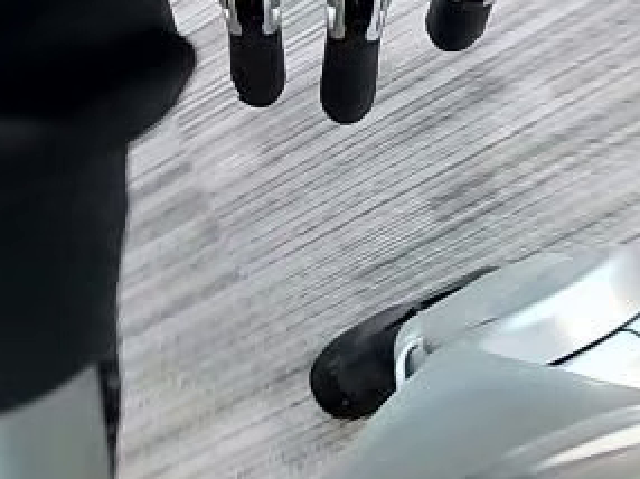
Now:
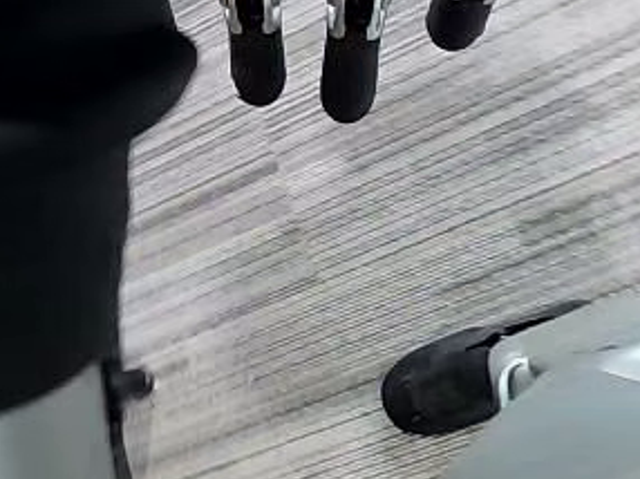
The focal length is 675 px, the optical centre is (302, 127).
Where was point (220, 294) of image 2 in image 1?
[144, 299]
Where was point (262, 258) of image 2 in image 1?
[184, 259]
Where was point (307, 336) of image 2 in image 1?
[234, 332]
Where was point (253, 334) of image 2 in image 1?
[180, 336]
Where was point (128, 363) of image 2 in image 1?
hidden
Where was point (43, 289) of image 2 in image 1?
on the gripper
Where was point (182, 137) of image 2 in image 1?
hidden
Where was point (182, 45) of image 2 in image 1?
on the gripper
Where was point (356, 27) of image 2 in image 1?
on the gripper
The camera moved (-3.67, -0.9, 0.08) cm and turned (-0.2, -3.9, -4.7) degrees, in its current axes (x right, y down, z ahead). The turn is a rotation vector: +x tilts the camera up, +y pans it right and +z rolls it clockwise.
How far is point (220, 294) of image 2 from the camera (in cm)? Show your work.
In image 1: (144, 299)
Lens distortion: small
Without the rotation = (144, 299) rotated by (0.2, 3.9, 4.7) degrees = (179, 283)
Parallax in x = 179 − 220 = -41 px
Pixels from centre = 179 − 302 = -123 px
Depth = (focal length × move right − pixels from centre × move ahead) ÷ parallax = (675 × (-3.67) − (-123) × 0.08) ÷ (-41) = (-2477.25 − (-9.84)) ÷ (-41) = -2467.41 ÷ (-41) = 60.2 cm
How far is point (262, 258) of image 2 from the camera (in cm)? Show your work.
In image 1: (184, 259)
Lens distortion: small
Without the rotation = (184, 259) rotated by (0.2, 3.9, 4.7) degrees = (221, 247)
Parallax in x = 221 − 262 = -41 px
Pixels from centre = 221 − 302 = -81 px
Depth = (focal length × move right − pixels from centre × move ahead) ÷ parallax = (675 × (-3.67) − (-81) × 0.08) ÷ (-41) = (-2477.25 − (-6.48)) ÷ (-41) = -2470.77 ÷ (-41) = 60.3 cm
